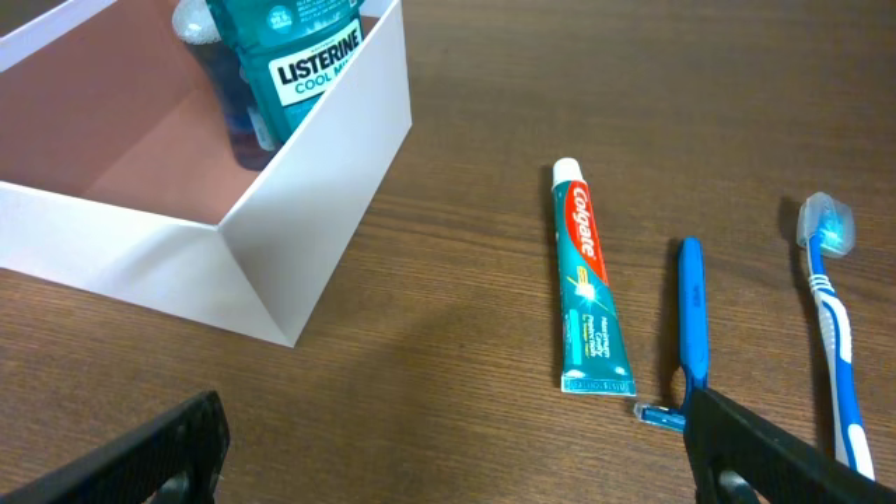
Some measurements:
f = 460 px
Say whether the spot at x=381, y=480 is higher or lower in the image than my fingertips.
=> lower
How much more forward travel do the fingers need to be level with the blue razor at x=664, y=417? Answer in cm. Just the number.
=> 7.6
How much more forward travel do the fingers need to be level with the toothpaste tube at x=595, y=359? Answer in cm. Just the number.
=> 9.9
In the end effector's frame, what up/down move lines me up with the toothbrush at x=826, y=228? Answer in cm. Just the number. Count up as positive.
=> -2.2
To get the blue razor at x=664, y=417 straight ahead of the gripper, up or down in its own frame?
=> down
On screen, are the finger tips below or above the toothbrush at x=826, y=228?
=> below
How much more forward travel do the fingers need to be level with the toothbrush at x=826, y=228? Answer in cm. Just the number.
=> 16.3
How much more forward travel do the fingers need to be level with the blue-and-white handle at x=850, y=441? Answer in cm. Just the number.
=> 6.7
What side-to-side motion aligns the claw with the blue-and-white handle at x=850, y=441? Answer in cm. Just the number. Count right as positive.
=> 16.8
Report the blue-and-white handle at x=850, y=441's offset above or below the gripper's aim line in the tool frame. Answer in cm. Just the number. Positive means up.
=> -7.9
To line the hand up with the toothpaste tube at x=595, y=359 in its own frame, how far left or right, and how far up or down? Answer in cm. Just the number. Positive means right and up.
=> 7.0, -6.2
